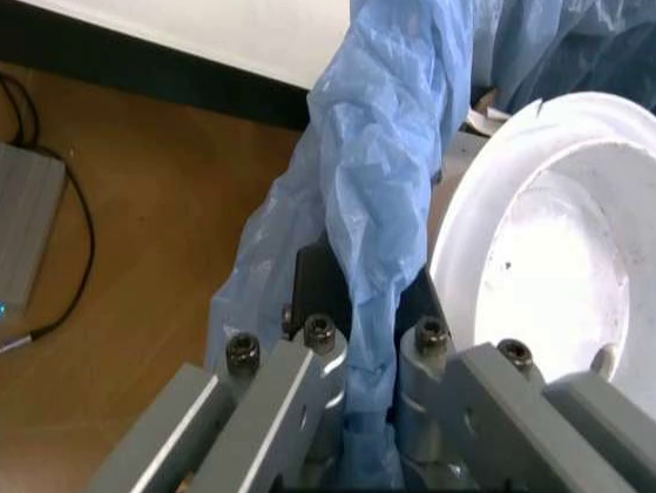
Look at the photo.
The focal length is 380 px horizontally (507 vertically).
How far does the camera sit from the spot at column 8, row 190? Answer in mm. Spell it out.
seven hundred forty-five millimetres

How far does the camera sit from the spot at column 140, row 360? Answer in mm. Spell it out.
eight hundred millimetres

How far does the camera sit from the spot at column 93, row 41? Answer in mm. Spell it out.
one hundred fifty millimetres

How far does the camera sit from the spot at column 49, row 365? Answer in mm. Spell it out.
seven hundred twenty-two millimetres

